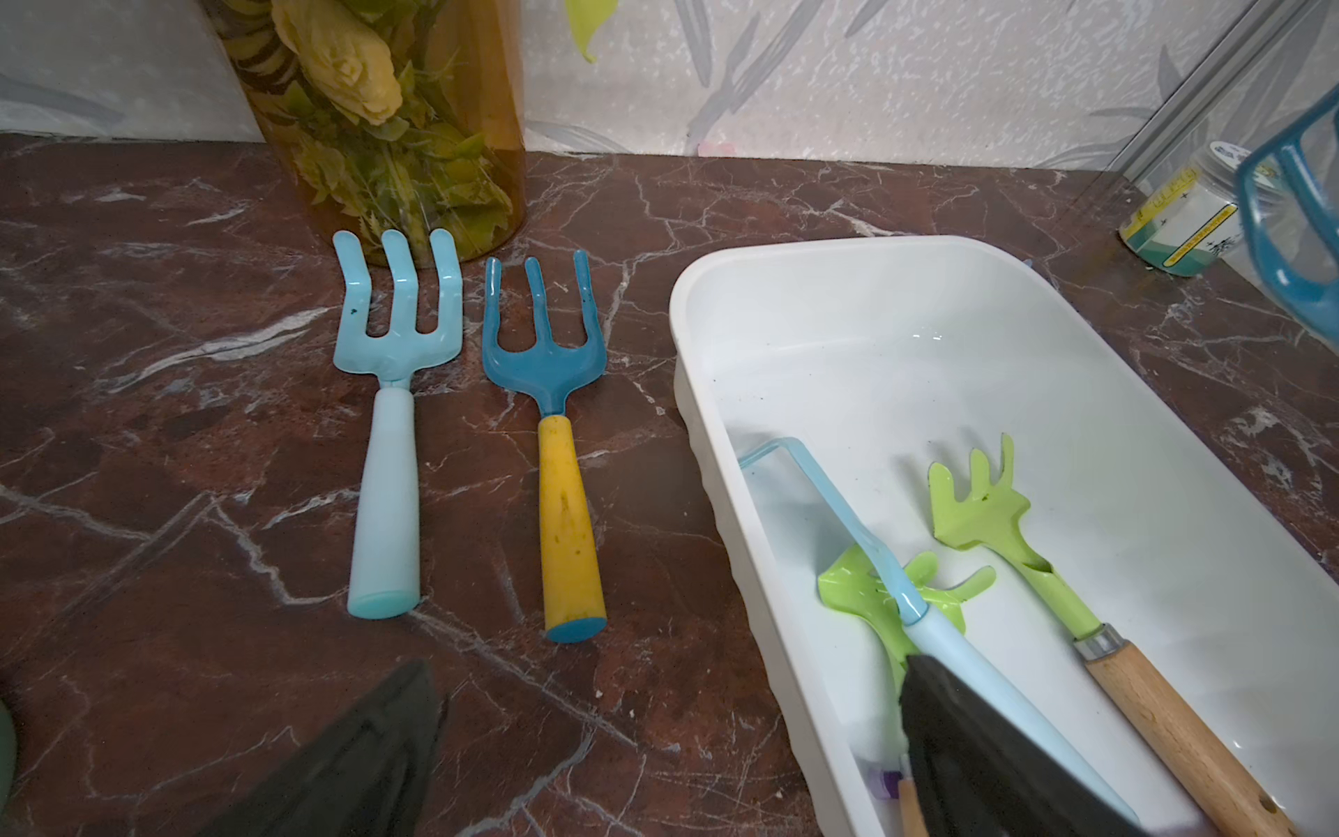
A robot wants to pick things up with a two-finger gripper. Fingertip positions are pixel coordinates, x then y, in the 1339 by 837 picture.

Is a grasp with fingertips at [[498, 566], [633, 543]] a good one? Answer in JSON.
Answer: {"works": true}

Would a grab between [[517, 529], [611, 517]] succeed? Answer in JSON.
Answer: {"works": true}

